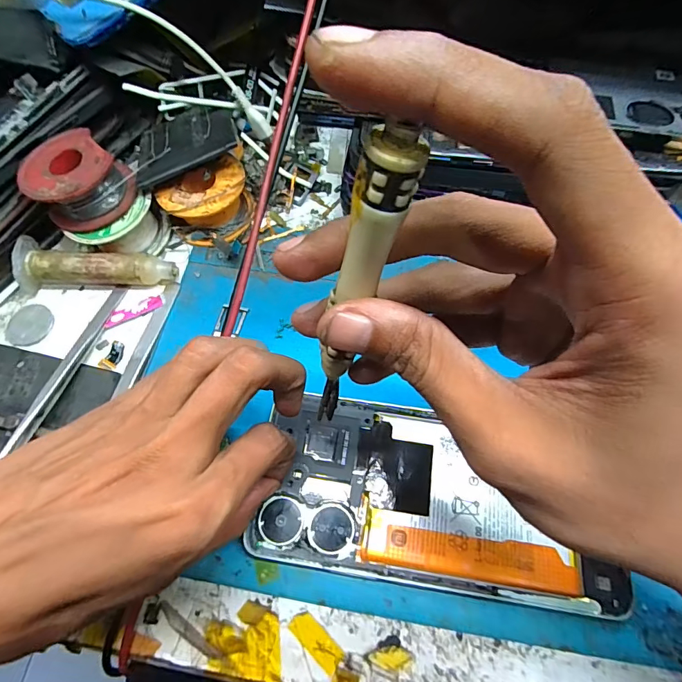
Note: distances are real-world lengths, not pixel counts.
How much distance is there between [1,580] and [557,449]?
0.155 m

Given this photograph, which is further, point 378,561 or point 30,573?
point 378,561

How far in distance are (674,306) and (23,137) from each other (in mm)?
307

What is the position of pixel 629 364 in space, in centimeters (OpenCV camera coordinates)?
(5.7, 0.5, 8.5)

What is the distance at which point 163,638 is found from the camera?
0.604 ft

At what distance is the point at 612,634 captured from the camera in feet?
0.595

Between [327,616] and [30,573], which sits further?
[327,616]

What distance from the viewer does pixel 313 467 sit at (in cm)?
20.6

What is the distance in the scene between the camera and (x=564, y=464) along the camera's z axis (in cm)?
9.7

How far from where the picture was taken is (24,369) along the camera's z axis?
23.7cm

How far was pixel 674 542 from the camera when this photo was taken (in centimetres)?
9.7

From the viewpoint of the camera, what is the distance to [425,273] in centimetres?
13.2

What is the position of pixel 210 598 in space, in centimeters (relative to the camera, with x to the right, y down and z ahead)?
(-5.7, 11.4, 19.1)

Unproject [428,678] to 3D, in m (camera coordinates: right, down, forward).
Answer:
(0.036, 0.138, 0.177)

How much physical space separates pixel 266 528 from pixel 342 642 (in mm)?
56

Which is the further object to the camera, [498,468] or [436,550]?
[436,550]

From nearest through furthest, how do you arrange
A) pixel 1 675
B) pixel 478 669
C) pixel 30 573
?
pixel 30 573, pixel 478 669, pixel 1 675

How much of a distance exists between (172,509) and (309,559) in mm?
78

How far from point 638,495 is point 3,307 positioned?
0.315m

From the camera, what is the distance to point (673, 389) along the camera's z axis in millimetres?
84

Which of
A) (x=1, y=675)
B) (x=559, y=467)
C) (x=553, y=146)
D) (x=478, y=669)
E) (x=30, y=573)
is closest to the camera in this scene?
(x=553, y=146)

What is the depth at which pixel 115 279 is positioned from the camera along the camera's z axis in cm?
24.8

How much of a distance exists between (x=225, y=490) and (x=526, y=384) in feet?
0.337
